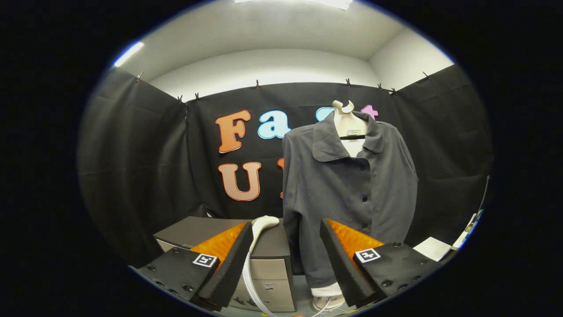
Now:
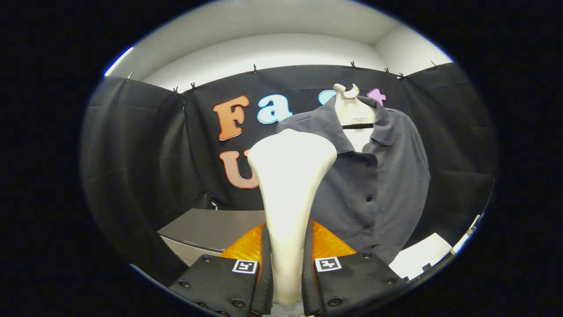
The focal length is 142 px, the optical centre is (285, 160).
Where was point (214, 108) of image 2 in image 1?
[217, 120]
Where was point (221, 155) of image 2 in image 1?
[220, 167]
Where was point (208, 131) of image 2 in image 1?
[208, 143]
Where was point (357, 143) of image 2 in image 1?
[352, 151]
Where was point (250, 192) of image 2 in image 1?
[245, 205]
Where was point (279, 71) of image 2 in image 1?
[280, 88]
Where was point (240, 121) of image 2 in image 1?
[240, 135]
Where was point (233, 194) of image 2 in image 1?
[229, 207]
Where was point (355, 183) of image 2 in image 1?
[352, 185]
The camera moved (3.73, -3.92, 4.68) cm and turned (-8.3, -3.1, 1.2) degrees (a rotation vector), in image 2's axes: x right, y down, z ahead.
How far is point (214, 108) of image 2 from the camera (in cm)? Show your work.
Match in image 1: (217, 120)
Lens distortion: too large to triangulate
Depth by eye ~ 93.5 cm
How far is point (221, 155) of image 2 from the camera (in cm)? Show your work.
Match in image 1: (220, 167)
Lens distortion: small
Corrected for the turn = (220, 167) rotated by (8.3, 3.1, -1.2) degrees = (229, 148)
Shift in x = 229 - 221 = 8 px, too small to triangulate
Depth by eye ~ 102.7 cm
